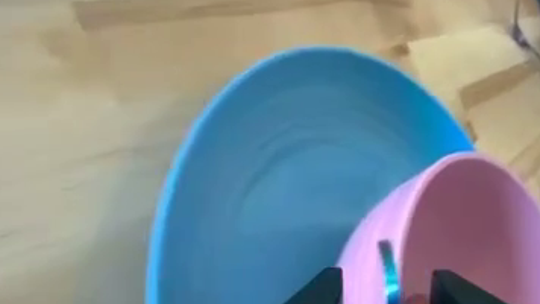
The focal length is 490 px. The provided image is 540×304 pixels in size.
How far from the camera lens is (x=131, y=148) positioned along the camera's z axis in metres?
0.237

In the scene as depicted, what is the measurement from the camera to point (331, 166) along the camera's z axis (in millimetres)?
292

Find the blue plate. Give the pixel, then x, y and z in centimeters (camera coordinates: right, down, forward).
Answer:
[258,186], at (-0.5, 1.8, 25.5)

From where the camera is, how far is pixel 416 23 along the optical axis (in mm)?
461

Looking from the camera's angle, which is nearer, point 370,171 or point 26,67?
point 26,67

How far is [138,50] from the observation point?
0.256 metres

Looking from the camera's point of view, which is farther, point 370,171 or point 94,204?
point 370,171

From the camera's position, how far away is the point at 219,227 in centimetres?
22.9

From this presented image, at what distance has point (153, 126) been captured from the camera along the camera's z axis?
0.248 meters

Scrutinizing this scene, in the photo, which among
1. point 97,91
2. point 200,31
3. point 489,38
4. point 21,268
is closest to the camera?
point 21,268

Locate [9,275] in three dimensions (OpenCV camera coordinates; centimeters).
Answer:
(-9.5, 4.6, 19.2)

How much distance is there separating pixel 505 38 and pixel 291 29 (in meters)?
0.396

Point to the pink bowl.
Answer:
(507, 254)

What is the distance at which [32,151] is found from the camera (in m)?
0.211

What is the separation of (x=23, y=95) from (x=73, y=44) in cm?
3.4

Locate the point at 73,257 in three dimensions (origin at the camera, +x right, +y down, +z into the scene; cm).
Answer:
(-7.8, 4.3, 20.6)

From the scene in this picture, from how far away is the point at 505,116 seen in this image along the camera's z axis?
0.528 metres

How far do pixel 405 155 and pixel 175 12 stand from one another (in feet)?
0.532

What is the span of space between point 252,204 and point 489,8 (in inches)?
19.02
